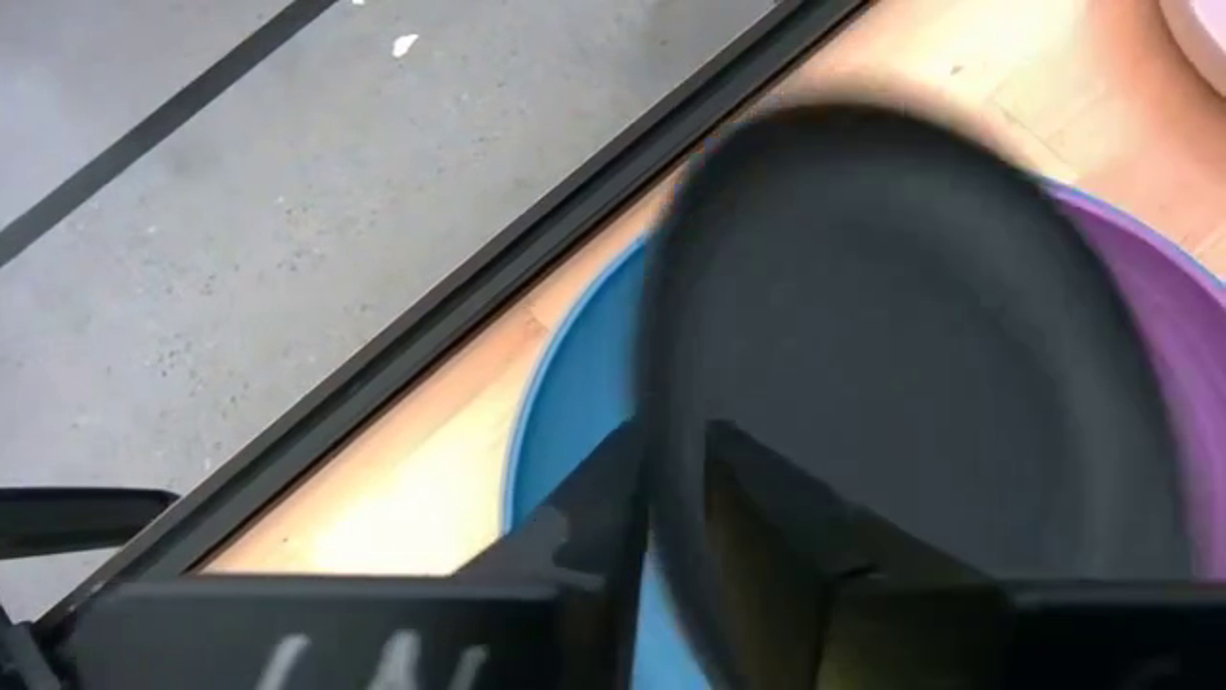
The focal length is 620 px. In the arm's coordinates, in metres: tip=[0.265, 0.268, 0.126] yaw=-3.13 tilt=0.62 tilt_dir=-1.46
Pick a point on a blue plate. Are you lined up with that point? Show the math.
Blue plate: at (577, 403)
Spot straight below the gripper: (671, 491)
Gap right in the picture ≈ -0.035 m
Gap up in the picture ≈ 0.033 m
Picture right, in the arm's axes = (cos(yaw), sin(yaw)) = (cos(-3.13), sin(-3.13)) = (-1.000, -0.012)
Picture up, in the arm's axes = (-sin(yaw), cos(yaw)) = (0.012, -1.000)
Move = gap right × picture right + gap up × picture up = -0.035 × (-1.000, -0.012) + 0.033 × (0.012, -1.000) = (0.035, -0.033) m
New position = tip + move = (0.265, 0.268) + (0.035, -0.033) = (0.300, 0.235) m
Length of the move = √(0.035² + (-0.033)²) = 0.048 m
Lined up (within 0.02 m)? 0.048 ≥ 0.02, so no
